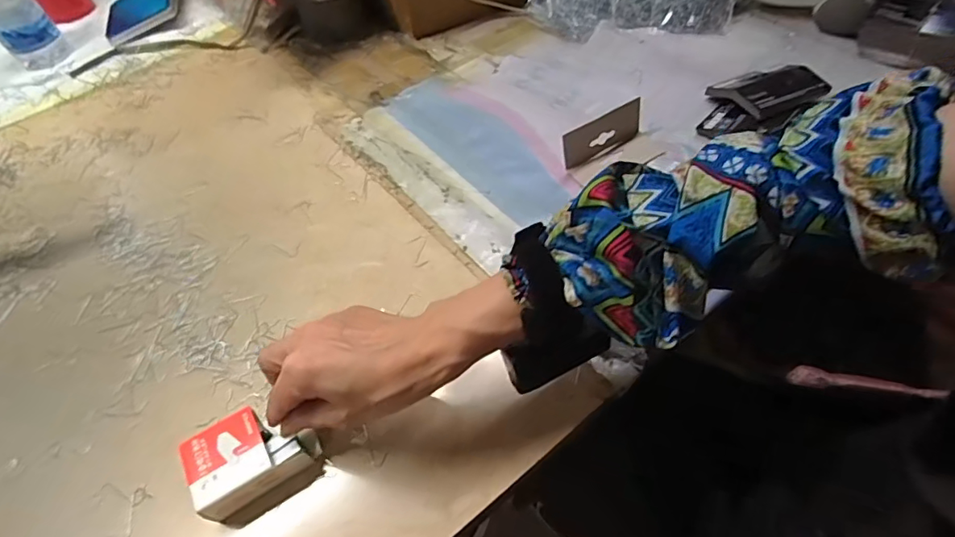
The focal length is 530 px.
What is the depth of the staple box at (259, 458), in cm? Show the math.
Endpoints: (193, 508), (315, 435)
True size ≈ 9.9 cm
Size in pixels = sqrt((315 - 193)^2 + (508 - 435)^2) = 142 px
Depth = focal length * true size / size in pixels = 530 * 9.9 / 142 = 37.0 cm
